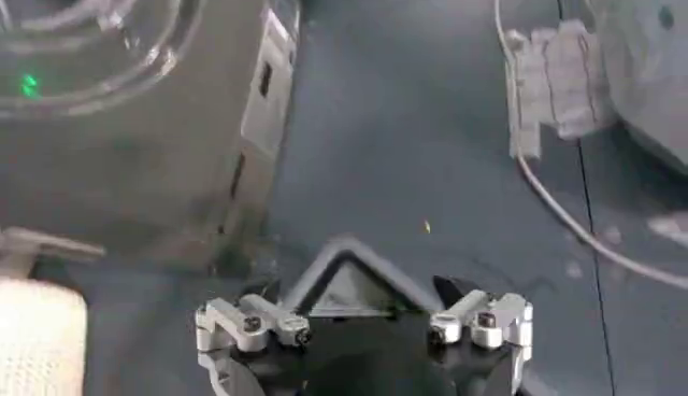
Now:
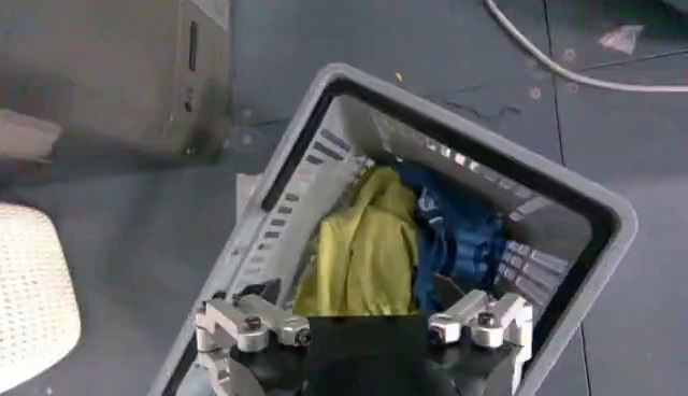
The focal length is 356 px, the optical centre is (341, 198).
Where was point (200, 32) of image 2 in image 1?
[247, 163]
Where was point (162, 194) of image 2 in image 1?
[186, 300]
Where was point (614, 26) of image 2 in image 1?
[664, 212]
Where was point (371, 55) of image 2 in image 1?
[402, 201]
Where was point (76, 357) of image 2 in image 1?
out of view
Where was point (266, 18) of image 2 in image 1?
[311, 153]
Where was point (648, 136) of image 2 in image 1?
out of view
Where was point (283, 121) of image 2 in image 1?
[309, 250]
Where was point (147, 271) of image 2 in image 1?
[152, 378]
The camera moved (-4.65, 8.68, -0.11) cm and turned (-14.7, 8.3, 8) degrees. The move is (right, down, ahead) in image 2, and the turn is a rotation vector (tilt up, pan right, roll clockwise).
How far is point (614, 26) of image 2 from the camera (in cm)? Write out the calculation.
Same point in image 1: (664, 212)
Lens distortion: small
With the camera's turn undone = (664, 212) rotated by (14.7, -8.3, -8) degrees = (583, 84)
Disparity in y = 84 − 26 = 58 px
Pixels from centre = 84 − 198 = -114 px
Depth = (focal length × move down − pixels from centre × move ahead) ÷ disparity = (356 × 8.68 − (-114) × (-0.11)) ÷ 58 = (3090.08 − 12.54) ÷ 58 = 3077.54 ÷ 58 = 53.1 cm
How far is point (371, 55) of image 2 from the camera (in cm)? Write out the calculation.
Same point in image 1: (402, 201)
Lens distortion: small
With the camera's turn undone = (402, 201) rotated by (14.7, -8.3, -8) degrees = (344, 103)
Disparity in y = 103 − 55 = 48 px
Pixels from centre = 103 − 198 = -95 px
Depth = (focal length × move down − pixels from centre × move ahead) ÷ disparity = (356 × 8.68 − (-95) × (-0.11)) ÷ 48 = (3090.08 − 10.45) ÷ 48 = 3079.63 ÷ 48 = 64.2 cm
